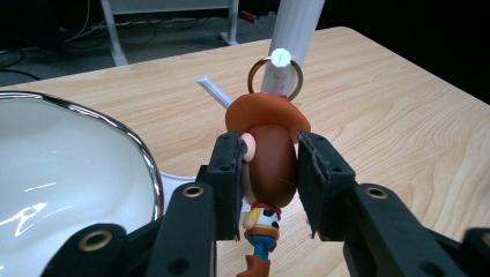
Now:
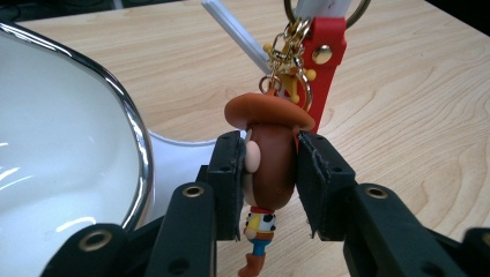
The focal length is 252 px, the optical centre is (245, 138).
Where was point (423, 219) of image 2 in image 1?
hidden
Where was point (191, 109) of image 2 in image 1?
[188, 148]
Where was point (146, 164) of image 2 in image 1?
[159, 195]
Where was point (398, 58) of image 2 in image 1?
[362, 98]
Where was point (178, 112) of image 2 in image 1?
[177, 151]
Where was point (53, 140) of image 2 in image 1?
[85, 179]
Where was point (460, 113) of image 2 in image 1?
[413, 144]
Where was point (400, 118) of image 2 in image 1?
[363, 150]
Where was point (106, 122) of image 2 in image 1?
[127, 165]
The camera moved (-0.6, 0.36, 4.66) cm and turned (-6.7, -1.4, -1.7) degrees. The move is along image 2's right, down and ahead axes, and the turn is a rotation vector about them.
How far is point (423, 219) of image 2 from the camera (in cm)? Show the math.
Match in image 1: hidden, so can't triangulate
Depth by eye ≈ 18.3 cm
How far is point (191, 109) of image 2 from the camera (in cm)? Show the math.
Match in image 1: (188, 148)
Lens distortion: small
Corrected for the turn = (188, 148) rotated by (6.7, 1.4, 1.7) degrees = (194, 117)
Shift in y = 117 − 109 = 8 px, too small to triangulate
Depth by eye ≈ 21.9 cm
